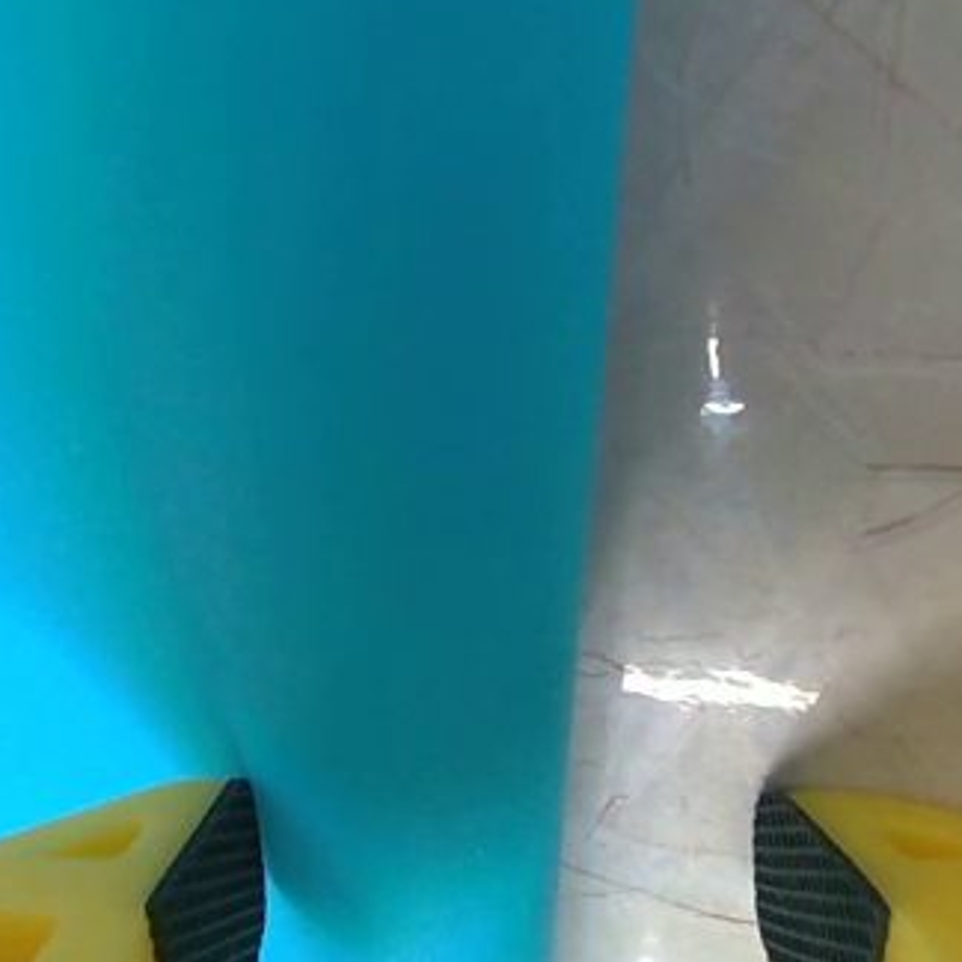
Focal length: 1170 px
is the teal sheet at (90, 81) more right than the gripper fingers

no

